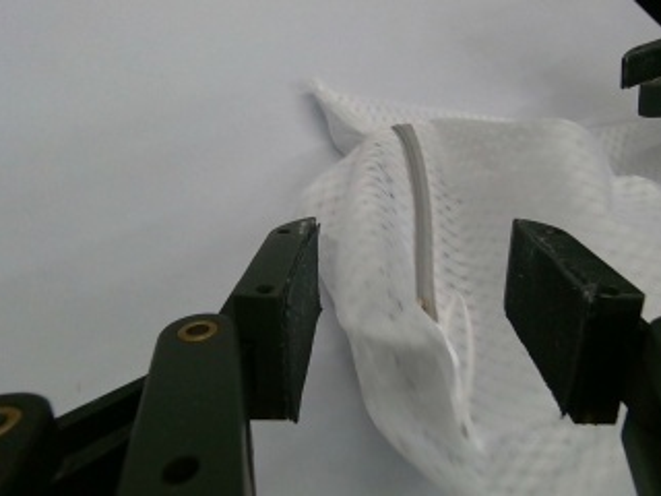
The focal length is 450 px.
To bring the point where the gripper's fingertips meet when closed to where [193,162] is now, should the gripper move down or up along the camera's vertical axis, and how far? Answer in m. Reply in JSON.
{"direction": "up", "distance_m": 0.042}

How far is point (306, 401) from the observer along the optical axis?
0.177 meters

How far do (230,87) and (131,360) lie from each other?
0.144 m

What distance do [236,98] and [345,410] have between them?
163 millimetres

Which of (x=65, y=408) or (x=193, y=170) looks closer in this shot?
(x=65, y=408)

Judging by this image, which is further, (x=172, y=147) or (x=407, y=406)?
(x=172, y=147)

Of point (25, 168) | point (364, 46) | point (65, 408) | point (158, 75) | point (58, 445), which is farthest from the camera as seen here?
point (364, 46)

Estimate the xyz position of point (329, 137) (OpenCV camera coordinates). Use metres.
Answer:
(0.000, -0.060, 0.243)

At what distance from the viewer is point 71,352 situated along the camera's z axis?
16.5cm

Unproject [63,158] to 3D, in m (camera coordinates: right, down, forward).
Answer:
(-0.111, -0.038, 0.197)

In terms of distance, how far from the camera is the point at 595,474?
0.566 feet

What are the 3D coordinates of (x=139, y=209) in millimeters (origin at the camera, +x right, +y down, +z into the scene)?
(-79, -16, 195)

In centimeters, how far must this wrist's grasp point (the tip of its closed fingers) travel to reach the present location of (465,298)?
10.3

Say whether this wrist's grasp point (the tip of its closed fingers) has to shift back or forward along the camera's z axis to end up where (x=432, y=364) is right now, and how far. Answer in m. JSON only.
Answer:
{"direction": "forward", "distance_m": 0.050}

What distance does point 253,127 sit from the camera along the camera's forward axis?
0.232 meters

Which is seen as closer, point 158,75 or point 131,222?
point 131,222

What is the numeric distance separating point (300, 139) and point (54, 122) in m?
0.108

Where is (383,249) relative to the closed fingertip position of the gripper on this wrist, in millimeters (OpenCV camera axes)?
(2, -2, 73)

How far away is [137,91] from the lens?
222 millimetres

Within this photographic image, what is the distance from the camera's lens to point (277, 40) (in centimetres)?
26.5

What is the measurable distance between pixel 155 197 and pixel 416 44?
0.207 meters

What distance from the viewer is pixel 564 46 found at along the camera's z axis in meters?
0.362

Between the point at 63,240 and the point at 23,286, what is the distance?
21mm

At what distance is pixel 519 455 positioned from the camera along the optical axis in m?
0.173

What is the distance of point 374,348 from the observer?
0.542ft

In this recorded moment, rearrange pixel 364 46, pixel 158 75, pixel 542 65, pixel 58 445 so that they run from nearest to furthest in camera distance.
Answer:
pixel 58 445 < pixel 158 75 < pixel 364 46 < pixel 542 65
